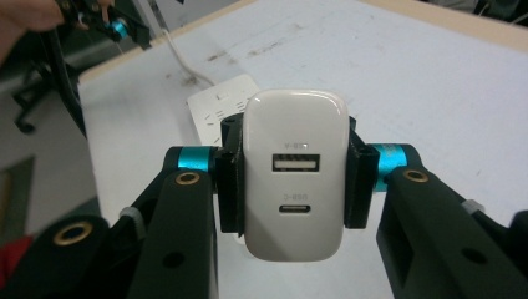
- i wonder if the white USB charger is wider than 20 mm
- yes
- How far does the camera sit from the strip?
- 317 mm
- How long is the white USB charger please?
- 60 mm
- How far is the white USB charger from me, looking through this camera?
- 92 mm
